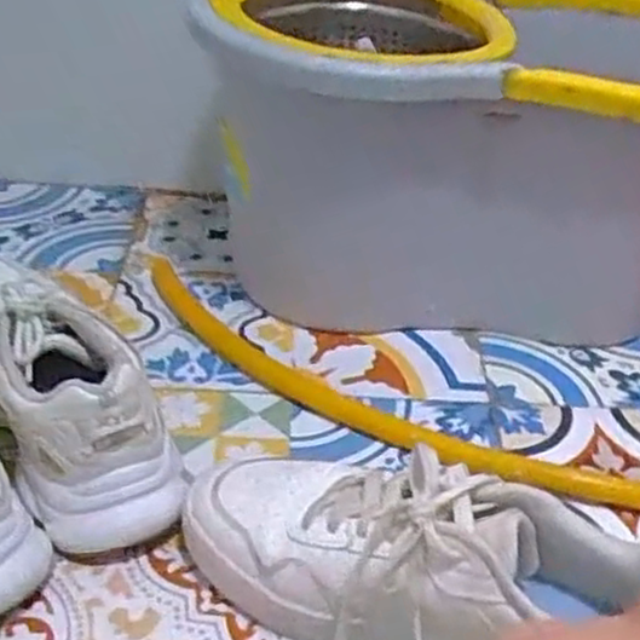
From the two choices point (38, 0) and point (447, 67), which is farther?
point (38, 0)

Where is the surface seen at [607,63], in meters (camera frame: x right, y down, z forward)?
(0.243, -0.216, 0.766)

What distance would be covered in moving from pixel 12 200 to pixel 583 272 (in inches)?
20.22

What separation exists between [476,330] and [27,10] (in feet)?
1.747

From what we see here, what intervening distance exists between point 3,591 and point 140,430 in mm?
110

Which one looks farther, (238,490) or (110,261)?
(110,261)

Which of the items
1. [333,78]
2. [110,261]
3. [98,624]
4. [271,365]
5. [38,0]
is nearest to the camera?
[98,624]

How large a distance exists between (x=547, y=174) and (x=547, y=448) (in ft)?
0.634

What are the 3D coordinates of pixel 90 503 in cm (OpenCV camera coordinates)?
(-13.1, 10.5, 52.5)

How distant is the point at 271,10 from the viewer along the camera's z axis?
736 millimetres

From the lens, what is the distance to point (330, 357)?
2.317 feet

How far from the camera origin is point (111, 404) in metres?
0.502

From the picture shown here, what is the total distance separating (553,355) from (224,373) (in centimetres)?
26.1

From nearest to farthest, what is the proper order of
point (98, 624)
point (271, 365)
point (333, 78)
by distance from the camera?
point (98, 624) → point (333, 78) → point (271, 365)

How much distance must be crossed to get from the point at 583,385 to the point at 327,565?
31.2cm

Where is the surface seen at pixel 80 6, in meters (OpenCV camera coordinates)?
(-0.226, -0.296, 0.899)

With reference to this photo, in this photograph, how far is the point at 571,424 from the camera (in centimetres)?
65.6

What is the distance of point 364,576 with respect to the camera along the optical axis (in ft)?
1.506

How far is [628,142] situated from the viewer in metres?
0.634

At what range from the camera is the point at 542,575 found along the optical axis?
48.4 cm

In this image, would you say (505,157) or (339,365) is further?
(339,365)

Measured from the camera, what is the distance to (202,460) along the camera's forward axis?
0.611 m

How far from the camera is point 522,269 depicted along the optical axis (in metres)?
0.678
